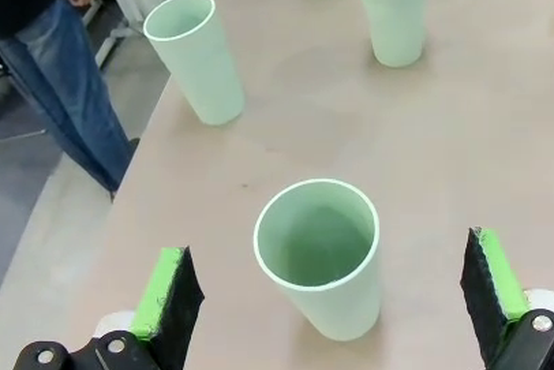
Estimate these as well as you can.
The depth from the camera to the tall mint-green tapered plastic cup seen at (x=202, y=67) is 57.0 cm.
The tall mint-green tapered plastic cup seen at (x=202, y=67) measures 7.7 cm across.
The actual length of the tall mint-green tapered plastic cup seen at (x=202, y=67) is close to 17.6 cm.
